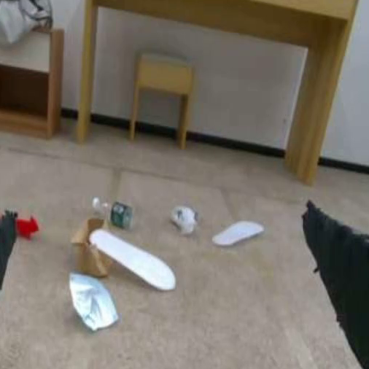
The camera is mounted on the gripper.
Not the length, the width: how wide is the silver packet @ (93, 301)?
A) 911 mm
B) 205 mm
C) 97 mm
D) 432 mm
C)

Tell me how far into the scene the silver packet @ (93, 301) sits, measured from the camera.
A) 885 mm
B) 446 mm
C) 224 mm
A)

